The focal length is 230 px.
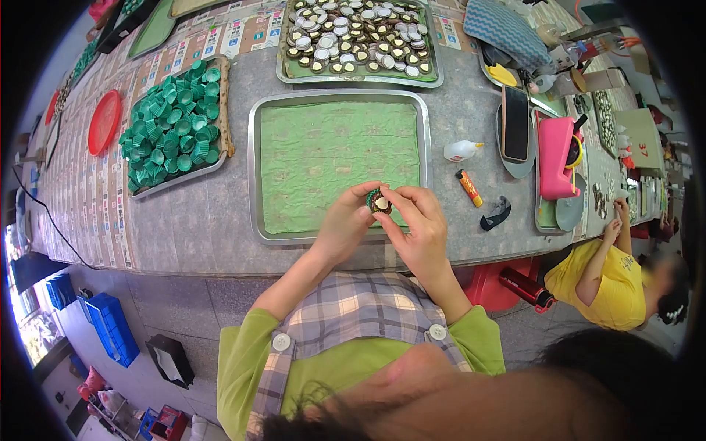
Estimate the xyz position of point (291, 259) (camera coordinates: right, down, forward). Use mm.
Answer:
(-109, 51, 398)

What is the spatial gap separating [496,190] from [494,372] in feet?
1.124

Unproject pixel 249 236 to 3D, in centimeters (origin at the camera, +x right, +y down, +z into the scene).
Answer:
(-19.0, 1.0, 38.9)

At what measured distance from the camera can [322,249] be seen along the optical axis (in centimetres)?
30.8

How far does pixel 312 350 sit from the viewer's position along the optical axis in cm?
23.5

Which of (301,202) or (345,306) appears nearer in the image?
(345,306)

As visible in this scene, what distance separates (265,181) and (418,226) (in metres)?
0.272

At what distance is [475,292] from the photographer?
30.31 inches

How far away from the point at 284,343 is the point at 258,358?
0.041 metres

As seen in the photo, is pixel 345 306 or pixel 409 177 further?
pixel 409 177

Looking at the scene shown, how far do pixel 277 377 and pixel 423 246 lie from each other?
0.217 metres

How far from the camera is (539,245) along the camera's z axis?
411mm

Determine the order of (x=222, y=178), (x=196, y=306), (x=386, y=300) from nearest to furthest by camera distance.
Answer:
(x=386, y=300) → (x=222, y=178) → (x=196, y=306)

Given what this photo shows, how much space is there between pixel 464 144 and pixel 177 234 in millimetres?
581

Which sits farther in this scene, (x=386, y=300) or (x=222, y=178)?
(x=222, y=178)

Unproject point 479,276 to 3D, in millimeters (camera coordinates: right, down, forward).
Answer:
(488, 173, 757)

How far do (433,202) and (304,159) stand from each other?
0.757 feet

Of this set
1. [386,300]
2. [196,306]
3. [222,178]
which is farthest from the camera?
[196,306]

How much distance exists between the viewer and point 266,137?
1.164ft

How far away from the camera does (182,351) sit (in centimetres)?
124.0

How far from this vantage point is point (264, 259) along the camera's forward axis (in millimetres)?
395

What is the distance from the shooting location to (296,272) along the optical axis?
33.8 centimetres

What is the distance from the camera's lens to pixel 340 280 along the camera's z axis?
324 mm
